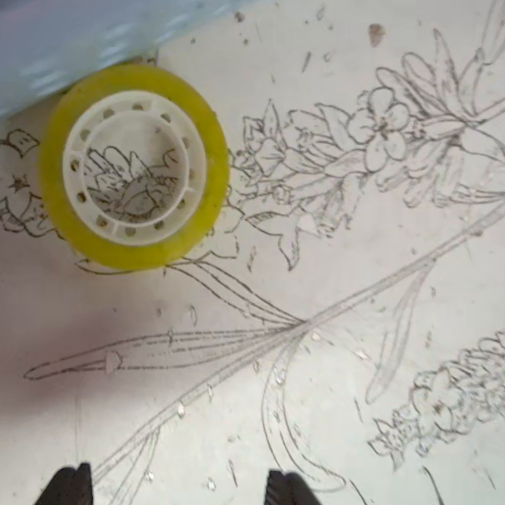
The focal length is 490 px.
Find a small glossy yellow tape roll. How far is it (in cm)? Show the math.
Pixel: (129, 76)
Opposite edges: (39, 167), (229, 167)
Size in pixels = 229 - 39 = 190 px
Physical size ≈ 5.0 cm
Depth = focal length · physical size / size in pixels = 490 · 5.0 / 190 = 12.9 cm
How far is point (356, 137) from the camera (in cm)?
14.9
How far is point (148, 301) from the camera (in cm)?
14.2
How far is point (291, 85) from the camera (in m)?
0.14
